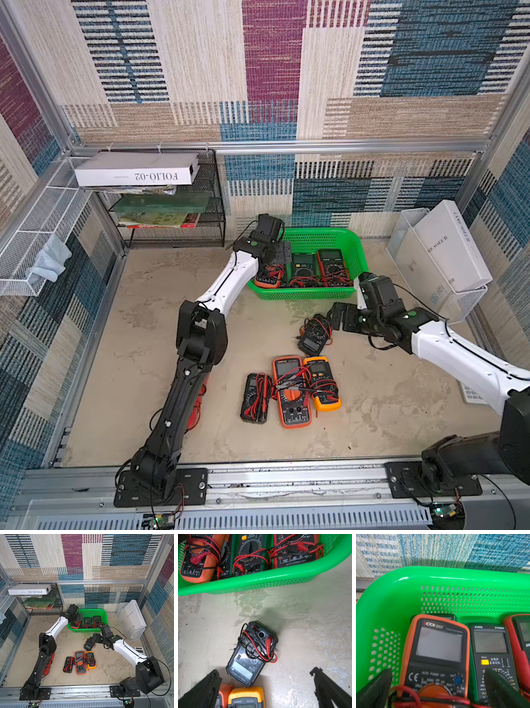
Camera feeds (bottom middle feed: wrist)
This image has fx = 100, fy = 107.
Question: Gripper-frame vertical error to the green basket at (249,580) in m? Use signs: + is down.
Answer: -0.072

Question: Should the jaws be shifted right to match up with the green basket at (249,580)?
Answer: No

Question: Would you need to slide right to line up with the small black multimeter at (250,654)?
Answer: No

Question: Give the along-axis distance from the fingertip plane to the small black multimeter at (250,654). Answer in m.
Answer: 0.079

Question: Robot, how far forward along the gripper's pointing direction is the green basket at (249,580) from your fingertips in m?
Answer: 0.095

